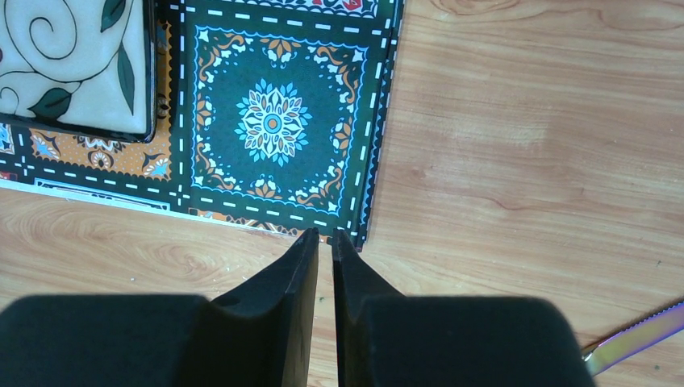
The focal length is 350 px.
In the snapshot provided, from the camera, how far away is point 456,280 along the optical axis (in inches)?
9.24

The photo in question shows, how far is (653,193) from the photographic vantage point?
0.657 feet

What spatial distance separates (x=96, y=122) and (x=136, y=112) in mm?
29

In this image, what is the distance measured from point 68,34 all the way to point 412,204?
233 mm

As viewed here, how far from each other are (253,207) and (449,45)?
15.5 cm

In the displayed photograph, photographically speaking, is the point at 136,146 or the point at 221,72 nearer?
the point at 221,72

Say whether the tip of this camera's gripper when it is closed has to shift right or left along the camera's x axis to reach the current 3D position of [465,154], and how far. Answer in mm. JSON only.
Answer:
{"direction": "right", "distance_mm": 82}

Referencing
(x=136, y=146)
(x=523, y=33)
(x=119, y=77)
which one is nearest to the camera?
(x=523, y=33)

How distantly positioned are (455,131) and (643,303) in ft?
0.552

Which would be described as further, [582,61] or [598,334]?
[598,334]

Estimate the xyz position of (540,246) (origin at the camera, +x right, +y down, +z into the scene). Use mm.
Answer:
(128, 35, 219)

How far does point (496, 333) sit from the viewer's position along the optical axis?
31 mm

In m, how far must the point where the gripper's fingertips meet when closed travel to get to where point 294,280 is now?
0.060

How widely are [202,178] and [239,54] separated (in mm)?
85

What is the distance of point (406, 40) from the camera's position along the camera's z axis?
0.192 metres

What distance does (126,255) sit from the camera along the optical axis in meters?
0.266

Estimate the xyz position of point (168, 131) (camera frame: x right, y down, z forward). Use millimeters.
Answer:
(-111, -39, 225)

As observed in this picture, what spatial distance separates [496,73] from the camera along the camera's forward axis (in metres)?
0.191

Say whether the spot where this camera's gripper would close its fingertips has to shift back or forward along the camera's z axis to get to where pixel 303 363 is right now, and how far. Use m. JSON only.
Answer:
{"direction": "back", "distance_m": 0.036}

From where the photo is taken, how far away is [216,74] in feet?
0.690

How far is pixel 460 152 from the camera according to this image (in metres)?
0.208

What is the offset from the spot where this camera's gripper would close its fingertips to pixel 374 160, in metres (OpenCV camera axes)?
(0.027, -0.038, 0.059)

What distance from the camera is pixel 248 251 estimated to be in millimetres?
250

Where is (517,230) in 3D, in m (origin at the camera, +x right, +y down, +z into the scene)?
(0.113, 0.025, 0.218)

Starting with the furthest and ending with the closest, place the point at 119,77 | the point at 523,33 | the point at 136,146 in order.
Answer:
the point at 136,146
the point at 119,77
the point at 523,33

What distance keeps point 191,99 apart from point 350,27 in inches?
4.23

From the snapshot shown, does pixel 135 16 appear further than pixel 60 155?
No
